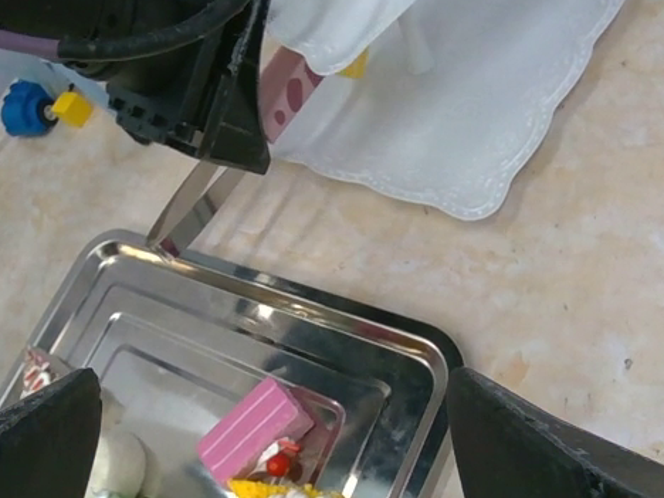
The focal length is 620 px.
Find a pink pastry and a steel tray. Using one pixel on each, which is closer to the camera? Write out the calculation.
Pink pastry: pixel (266, 420), depth ≈ 36.3 cm
Steel tray: pixel (186, 325), depth ≈ 45.7 cm
Compare the depths: 36.3 < 45.7
Answer: pink pastry
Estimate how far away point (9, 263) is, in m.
0.59
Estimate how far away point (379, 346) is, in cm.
38.1
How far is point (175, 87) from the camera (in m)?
0.33
